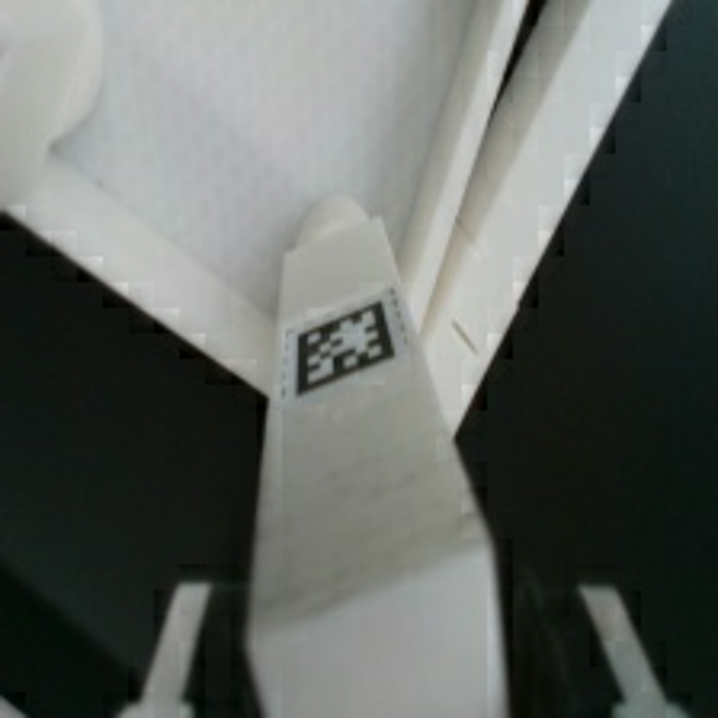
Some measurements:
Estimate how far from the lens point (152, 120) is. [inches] It's roughly 6.8 in from the lens.
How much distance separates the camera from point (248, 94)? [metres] Its depth is about 0.174 m.
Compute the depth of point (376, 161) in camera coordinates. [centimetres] It's 18.4 cm away.
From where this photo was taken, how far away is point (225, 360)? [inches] The camera is 6.5 in from point (225, 360).
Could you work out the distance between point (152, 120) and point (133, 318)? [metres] Roughly 0.043 m in a straight line.
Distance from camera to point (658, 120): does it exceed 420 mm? no
